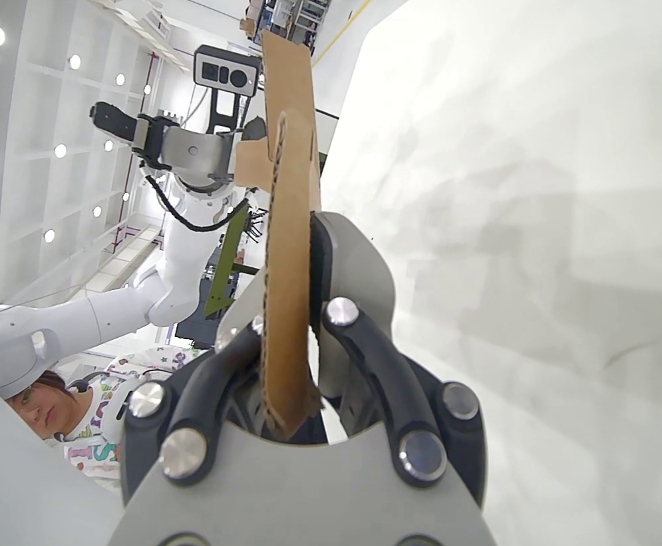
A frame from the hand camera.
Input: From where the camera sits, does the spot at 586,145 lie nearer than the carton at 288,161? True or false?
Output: False
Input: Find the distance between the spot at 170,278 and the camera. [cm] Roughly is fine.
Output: Close to 54 centimetres.
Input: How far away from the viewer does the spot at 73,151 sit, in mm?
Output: Around 4508 millimetres.
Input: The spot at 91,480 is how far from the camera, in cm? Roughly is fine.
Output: About 41 centimetres.
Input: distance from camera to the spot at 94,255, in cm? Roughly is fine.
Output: I'd say 552 centimetres.
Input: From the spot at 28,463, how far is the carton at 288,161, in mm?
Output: My estimate is 475 millimetres.
